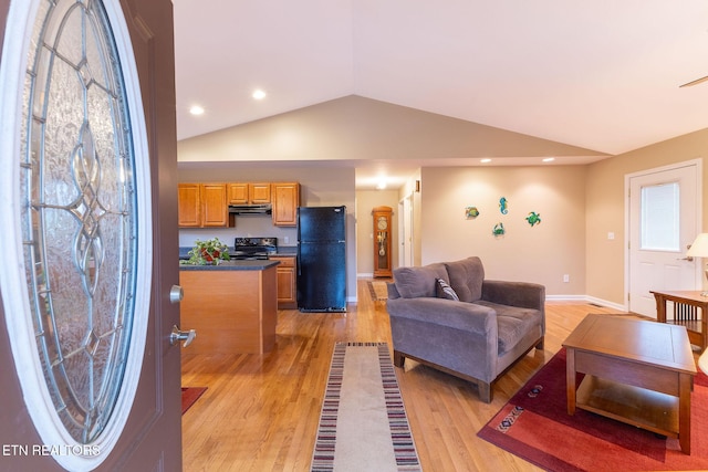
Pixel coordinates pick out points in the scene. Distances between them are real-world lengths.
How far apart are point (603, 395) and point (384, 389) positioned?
153 centimetres

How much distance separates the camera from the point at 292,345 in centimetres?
326

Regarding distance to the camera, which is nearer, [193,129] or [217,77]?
[217,77]

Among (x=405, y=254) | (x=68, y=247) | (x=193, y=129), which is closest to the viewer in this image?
(x=68, y=247)

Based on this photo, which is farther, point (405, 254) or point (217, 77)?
point (405, 254)

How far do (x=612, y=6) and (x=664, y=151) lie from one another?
266 cm

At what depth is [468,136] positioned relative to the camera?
442 cm

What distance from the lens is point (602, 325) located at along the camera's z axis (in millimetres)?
2268

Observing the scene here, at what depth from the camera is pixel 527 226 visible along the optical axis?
5.00 metres

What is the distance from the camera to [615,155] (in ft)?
14.4

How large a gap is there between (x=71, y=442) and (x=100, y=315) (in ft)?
0.67

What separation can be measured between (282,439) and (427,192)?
13.6 feet

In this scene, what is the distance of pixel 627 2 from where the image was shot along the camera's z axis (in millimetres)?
2109

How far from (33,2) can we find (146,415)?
776 mm

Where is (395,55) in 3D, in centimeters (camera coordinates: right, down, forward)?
(44, -193, 321)

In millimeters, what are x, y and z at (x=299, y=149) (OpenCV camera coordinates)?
(-805, -1269, 4398)

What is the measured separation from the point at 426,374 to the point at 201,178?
14.9 feet

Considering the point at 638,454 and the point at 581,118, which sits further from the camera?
the point at 581,118

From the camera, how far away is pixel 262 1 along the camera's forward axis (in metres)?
2.37

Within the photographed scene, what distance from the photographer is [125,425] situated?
0.60 metres

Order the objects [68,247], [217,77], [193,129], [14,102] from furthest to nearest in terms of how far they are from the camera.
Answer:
[193,129] > [217,77] > [68,247] > [14,102]

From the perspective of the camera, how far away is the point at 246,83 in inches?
137

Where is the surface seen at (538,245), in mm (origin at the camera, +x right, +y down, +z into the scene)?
(3080, 166, 5000)
